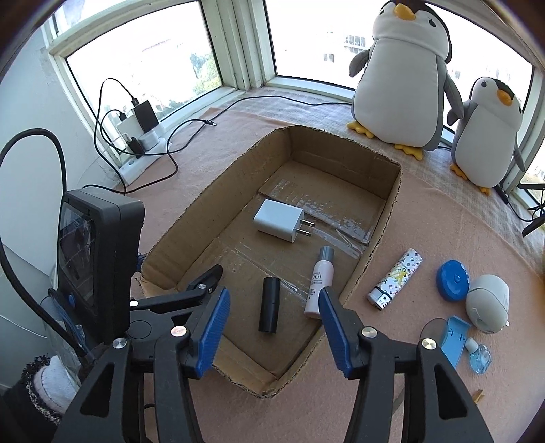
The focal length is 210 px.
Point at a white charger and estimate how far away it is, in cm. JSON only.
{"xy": [279, 220], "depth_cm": 22.2}
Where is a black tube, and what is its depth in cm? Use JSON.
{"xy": [269, 304], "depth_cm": 18.7}
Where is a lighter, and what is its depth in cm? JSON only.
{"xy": [397, 278], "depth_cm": 18.8}
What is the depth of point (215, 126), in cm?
40.2
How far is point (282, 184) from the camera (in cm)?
27.2
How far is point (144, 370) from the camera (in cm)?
6.1
